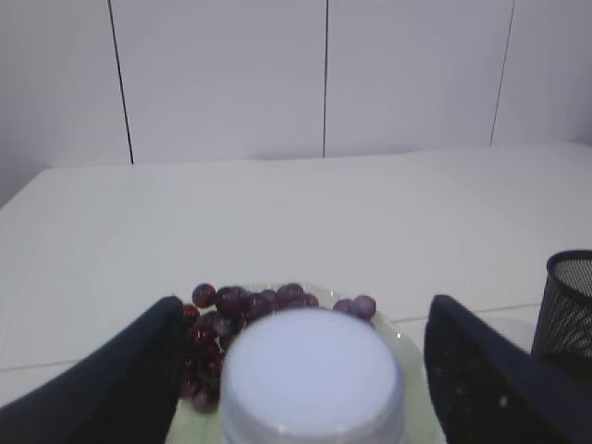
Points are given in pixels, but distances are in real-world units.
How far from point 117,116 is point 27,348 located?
0.592 m

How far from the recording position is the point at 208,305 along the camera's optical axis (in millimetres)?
345

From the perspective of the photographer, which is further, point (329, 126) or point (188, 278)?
point (329, 126)

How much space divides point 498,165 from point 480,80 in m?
0.224

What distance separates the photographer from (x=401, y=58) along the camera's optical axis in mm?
972

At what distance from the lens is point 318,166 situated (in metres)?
0.919

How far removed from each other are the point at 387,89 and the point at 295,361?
3.170ft

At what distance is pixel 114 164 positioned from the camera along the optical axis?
0.941 metres

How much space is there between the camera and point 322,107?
0.979m

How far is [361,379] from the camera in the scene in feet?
0.286

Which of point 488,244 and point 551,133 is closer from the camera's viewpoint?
point 488,244

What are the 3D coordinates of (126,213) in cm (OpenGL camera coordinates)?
(-26.2, -0.9, -70.4)

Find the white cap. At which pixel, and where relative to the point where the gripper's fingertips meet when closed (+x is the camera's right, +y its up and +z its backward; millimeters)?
(310, 376), offset (0, 0, 33)

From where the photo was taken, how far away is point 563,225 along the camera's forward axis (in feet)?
2.141

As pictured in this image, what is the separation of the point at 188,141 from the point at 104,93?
0.178 meters

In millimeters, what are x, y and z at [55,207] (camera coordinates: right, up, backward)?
(-382, -1, -726)

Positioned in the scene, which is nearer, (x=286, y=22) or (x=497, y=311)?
(x=497, y=311)

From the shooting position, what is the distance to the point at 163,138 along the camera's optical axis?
935mm
